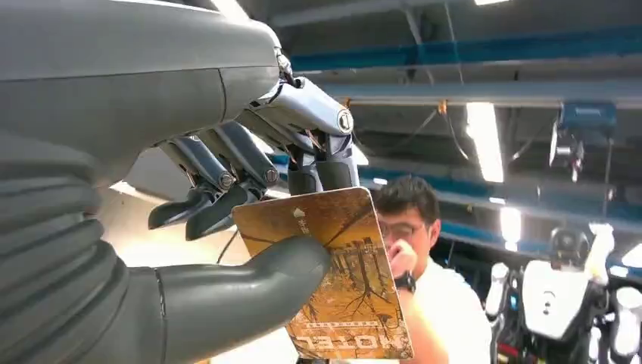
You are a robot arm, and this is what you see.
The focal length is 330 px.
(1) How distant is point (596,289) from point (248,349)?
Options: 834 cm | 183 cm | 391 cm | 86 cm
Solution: 183 cm
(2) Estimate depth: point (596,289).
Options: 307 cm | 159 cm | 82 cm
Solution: 159 cm
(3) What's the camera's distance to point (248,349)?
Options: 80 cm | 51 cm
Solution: 51 cm
